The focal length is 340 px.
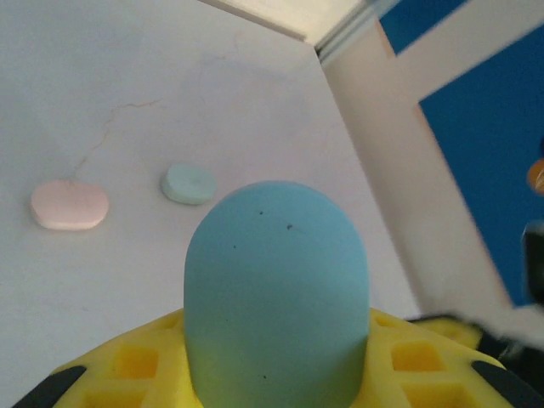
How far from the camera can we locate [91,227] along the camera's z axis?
0.306m

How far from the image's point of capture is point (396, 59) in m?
0.694

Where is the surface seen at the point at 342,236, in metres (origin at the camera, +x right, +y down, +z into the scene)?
(0.015, 0.007, 0.072)

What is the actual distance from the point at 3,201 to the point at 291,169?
1.206 ft

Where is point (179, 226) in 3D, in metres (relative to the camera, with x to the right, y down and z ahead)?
(-0.104, 0.027, 0.372)

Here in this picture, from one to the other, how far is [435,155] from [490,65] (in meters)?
0.175

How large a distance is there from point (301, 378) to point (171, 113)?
0.410 meters

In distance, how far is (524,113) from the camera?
0.545 meters

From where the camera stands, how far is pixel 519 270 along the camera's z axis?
1.845ft

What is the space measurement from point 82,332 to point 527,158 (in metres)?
0.664

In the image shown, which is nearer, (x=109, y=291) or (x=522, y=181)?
(x=109, y=291)

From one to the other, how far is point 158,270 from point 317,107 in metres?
0.462

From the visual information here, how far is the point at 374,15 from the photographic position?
711mm

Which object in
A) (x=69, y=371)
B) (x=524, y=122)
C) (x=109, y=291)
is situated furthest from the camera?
(x=524, y=122)

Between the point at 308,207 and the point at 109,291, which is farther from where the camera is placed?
the point at 109,291

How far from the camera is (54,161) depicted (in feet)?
1.034

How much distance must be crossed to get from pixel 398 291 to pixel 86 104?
552 mm

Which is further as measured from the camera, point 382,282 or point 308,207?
point 382,282

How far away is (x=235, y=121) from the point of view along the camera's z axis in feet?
1.629

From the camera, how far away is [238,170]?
46.1 centimetres

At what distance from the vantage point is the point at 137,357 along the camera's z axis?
0.070 metres

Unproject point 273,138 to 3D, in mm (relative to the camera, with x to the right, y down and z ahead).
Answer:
(1, -103, 537)

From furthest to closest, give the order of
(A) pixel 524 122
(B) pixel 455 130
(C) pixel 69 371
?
1. (B) pixel 455 130
2. (A) pixel 524 122
3. (C) pixel 69 371
